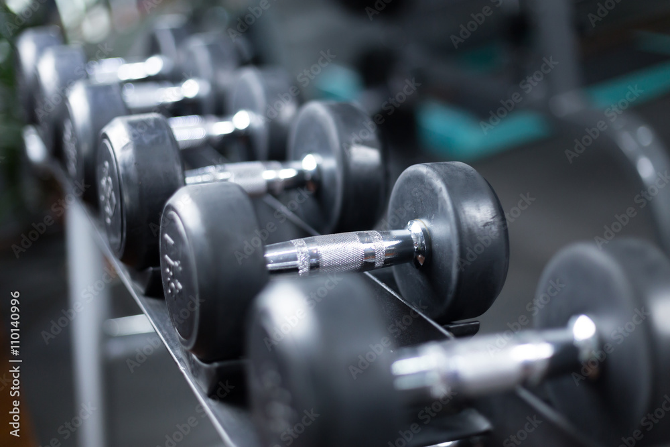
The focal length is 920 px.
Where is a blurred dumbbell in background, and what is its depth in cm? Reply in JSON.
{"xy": [305, 166], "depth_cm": 88.4}
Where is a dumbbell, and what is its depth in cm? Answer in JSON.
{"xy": [404, 247], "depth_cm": 71.8}
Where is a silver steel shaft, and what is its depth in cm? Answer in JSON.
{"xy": [494, 361], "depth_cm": 61.1}
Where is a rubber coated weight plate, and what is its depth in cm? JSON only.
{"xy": [211, 266], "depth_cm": 64.7}
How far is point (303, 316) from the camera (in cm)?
55.7
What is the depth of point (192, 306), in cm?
66.1
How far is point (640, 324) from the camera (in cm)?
64.1
